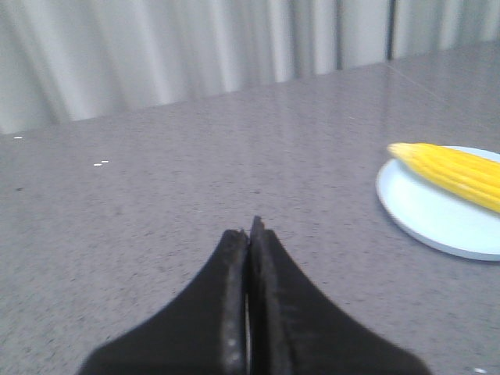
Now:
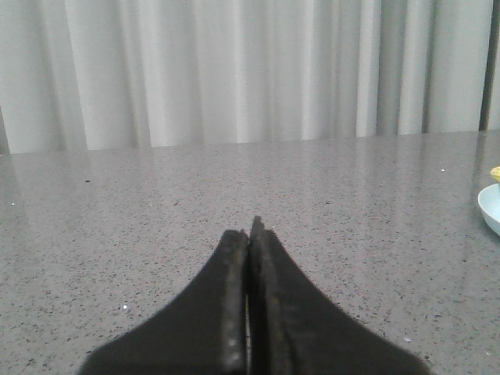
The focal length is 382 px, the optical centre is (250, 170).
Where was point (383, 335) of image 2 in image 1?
hidden
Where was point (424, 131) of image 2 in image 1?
[338, 68]
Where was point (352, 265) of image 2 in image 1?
hidden
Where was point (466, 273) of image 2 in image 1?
[368, 267]
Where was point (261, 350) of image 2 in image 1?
on the gripper
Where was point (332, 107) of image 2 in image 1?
[250, 57]
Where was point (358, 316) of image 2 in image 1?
hidden
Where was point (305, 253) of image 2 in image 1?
hidden
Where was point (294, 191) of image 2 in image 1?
[225, 180]
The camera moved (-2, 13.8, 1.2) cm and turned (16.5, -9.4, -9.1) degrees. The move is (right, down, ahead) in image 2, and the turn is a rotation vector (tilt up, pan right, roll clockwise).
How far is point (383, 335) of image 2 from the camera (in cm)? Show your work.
In image 1: hidden, so can't triangulate
Estimated depth ~ 24.2 cm
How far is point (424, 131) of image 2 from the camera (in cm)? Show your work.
In image 1: (338, 68)
Lens distortion: small
Without the rotation = (338, 68) rotated by (-16.5, 9.4, 9.1) degrees = (411, 198)
Shift in y = 198 - 131 = 67 px
Pixels from centre = 198 - 170 = 28 px
Depth = (focal length * move down - pixels from centre * move ahead) / shift = (382 * 13.8 - 28 * 1.2) / 67 = (5271.6 - 33.6) / 67 = 5238 / 67 = 78.2 cm
